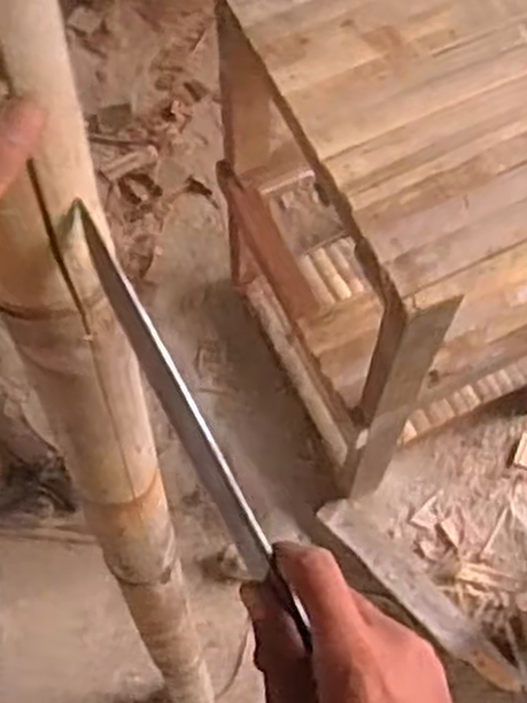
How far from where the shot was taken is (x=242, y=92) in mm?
1105

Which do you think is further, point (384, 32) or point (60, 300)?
point (384, 32)

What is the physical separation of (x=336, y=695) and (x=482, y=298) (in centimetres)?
91.1

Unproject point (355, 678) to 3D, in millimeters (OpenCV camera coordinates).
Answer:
(35, 124, 343)

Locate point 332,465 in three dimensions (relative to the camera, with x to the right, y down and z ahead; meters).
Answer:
(0.112, 0.186, 1.465)

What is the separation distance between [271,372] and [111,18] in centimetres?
86.4

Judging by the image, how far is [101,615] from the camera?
4.599 feet

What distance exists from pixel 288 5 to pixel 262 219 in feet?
1.171

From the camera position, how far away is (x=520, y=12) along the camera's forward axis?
0.908 metres

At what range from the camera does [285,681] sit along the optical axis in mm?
366

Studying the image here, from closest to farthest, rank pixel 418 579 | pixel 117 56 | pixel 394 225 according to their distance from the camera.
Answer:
pixel 394 225 < pixel 418 579 < pixel 117 56

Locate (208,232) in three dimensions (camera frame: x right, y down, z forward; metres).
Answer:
(-0.103, -0.222, 1.651)

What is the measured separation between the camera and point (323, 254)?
1600 millimetres

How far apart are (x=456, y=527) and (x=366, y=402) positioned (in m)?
0.494

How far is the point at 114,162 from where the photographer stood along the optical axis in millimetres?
1776

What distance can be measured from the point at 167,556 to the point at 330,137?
0.417m

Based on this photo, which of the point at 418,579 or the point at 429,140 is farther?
the point at 418,579

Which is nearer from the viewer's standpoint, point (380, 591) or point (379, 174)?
point (379, 174)

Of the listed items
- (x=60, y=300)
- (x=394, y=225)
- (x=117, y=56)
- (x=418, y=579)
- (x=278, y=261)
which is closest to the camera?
(x=60, y=300)

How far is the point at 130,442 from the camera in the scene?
1.881 ft

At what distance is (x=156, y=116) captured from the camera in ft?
5.742

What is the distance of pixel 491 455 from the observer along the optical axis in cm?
151.3

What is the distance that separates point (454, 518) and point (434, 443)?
4.97 inches
